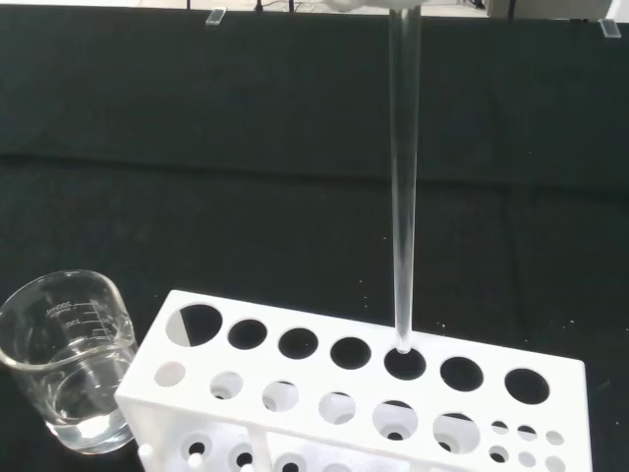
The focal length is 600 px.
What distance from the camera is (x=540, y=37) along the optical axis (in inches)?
29.11

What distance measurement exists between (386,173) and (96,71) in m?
0.374

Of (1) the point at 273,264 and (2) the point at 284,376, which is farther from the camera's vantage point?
(1) the point at 273,264

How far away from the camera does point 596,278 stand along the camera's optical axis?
0.466 meters

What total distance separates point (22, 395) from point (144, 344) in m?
0.139

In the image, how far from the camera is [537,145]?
23.11 inches

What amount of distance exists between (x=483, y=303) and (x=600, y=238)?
0.127 meters

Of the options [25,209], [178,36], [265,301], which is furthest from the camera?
[178,36]

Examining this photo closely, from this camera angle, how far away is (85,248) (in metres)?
0.500

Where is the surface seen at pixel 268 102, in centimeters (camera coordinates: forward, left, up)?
(64.9, 5.2, 14.5)

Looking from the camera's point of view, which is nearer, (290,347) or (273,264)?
(290,347)

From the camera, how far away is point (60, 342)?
0.376 meters

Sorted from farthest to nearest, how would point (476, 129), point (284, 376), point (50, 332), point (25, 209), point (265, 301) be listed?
point (476, 129) → point (25, 209) → point (265, 301) → point (50, 332) → point (284, 376)

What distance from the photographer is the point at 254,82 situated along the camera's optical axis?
2.234 feet

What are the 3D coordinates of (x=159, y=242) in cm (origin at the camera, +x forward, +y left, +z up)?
(50.4, 13.2, -0.5)

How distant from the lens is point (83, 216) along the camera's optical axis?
1.730 ft

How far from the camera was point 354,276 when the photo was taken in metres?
0.472

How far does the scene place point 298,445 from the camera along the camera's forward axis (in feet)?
1.210

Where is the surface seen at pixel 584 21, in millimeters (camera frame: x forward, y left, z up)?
(769, -339, 274)

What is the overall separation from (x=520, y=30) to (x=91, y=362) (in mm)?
655

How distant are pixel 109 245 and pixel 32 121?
0.220 m

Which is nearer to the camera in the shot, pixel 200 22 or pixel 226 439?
pixel 226 439

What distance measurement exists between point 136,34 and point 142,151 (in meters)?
0.250
